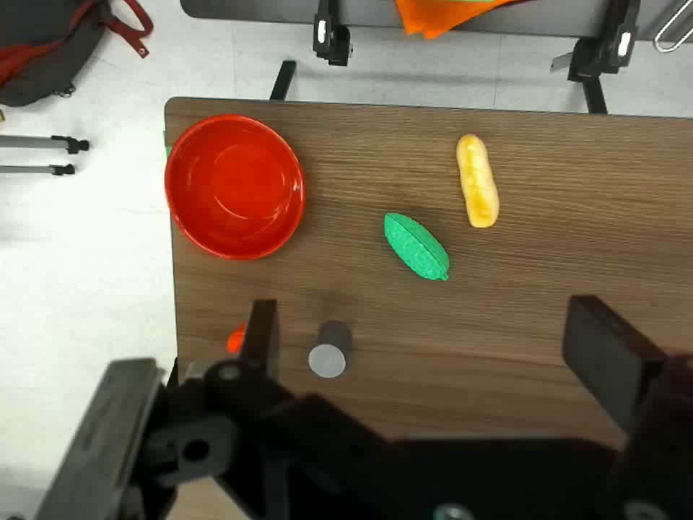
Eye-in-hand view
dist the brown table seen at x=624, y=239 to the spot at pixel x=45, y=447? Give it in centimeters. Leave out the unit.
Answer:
180.4
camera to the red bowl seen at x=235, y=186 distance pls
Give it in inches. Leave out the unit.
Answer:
24.6
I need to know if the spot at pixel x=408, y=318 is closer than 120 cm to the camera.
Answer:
yes
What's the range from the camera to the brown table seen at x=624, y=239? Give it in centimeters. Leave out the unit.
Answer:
58.3
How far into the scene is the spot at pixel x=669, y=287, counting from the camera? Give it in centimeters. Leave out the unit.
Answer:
59.2
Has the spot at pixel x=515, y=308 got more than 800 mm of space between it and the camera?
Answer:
no
